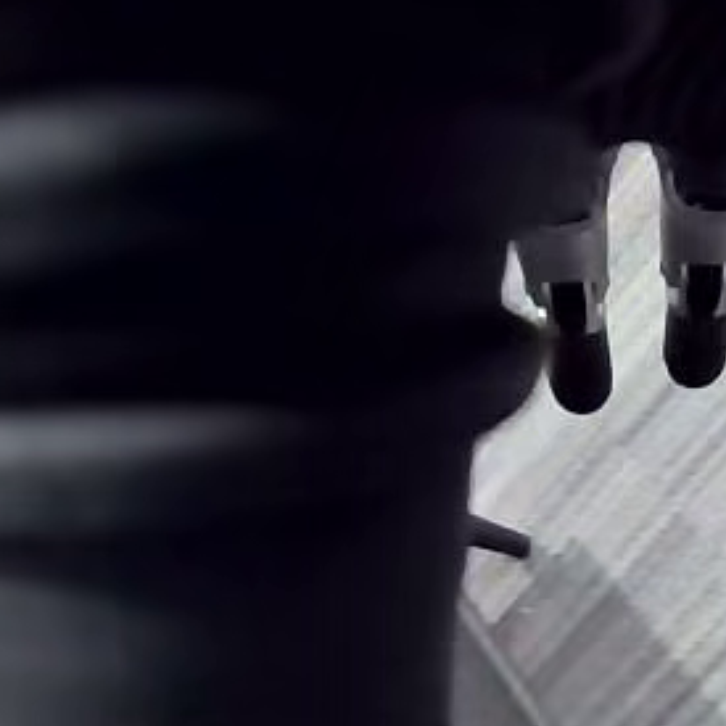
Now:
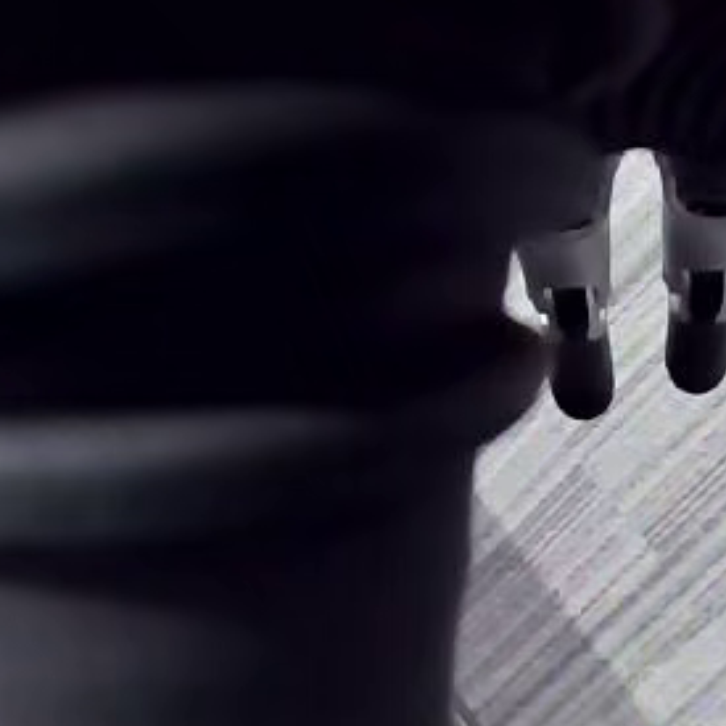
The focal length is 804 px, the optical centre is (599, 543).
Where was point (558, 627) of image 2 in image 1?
[665, 670]
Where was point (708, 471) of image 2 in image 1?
out of view
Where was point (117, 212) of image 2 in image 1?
on the gripper
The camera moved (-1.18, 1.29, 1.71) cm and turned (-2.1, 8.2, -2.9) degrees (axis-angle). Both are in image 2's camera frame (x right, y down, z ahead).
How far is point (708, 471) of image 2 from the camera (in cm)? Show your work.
Same point in image 1: out of view, so can't triangulate
Depth by eye: about 64.6 cm
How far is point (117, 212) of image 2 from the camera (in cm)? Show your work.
Same point in image 1: it moves with the camera, so can't triangulate
Depth by eye: about 4.1 cm
